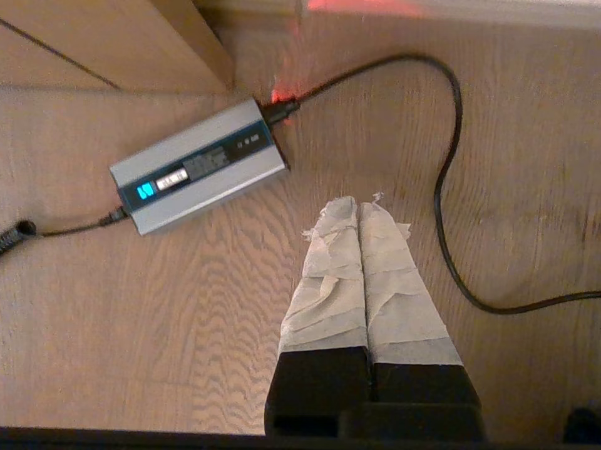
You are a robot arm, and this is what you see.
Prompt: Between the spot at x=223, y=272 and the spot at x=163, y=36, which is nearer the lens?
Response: the spot at x=163, y=36

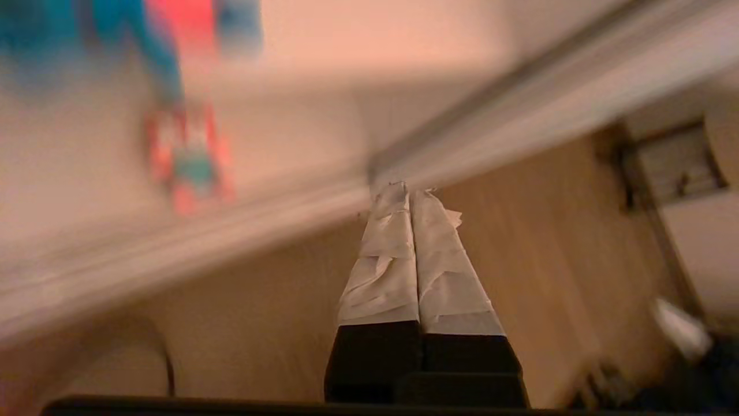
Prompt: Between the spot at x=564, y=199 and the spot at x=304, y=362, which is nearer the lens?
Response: the spot at x=304, y=362

